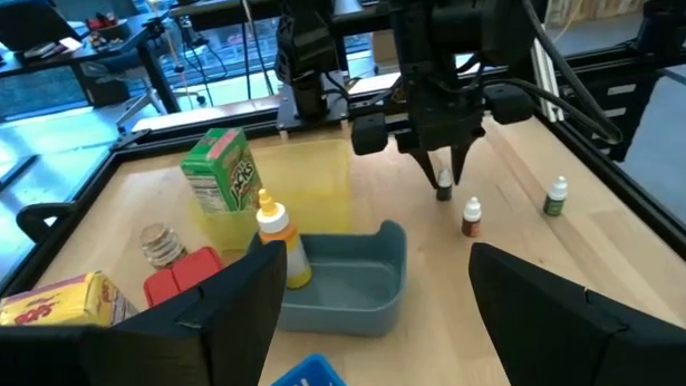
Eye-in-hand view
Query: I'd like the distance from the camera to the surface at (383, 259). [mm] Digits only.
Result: 379
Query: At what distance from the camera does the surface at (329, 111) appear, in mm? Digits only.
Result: 631
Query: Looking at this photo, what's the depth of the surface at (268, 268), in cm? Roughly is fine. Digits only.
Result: 9
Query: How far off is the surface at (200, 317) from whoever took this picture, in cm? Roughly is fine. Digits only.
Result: 6
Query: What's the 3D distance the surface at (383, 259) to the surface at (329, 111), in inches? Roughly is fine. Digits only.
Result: 13
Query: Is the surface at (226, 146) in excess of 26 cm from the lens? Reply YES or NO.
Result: YES
